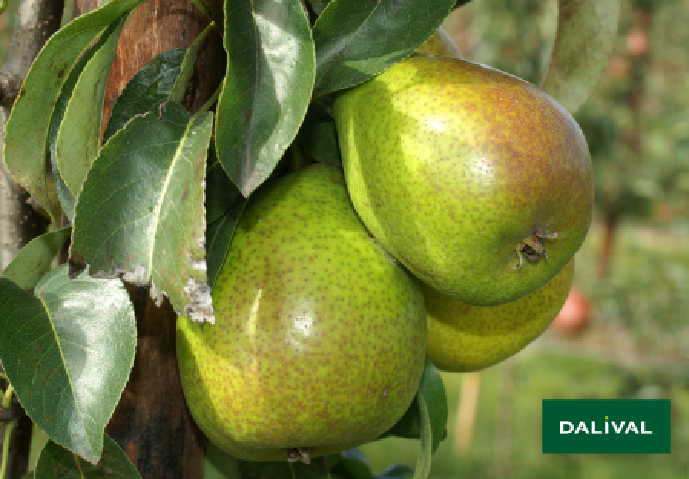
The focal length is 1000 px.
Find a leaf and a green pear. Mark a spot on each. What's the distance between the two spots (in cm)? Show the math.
Leaf: at (149, 209), depth ≈ 29.0 cm
Green pear: at (304, 330), depth ≈ 30.4 cm
Difference in the image plane ≈ 5.7 cm
Depth difference = 30.4 - 29.0 = 1.4 cm
Distance = √(difference in the image plane² + depth difference²) = √(5.7² + 1.4²) = 5.9 cm
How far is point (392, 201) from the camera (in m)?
0.310
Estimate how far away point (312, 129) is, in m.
0.352
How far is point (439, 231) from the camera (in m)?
0.303
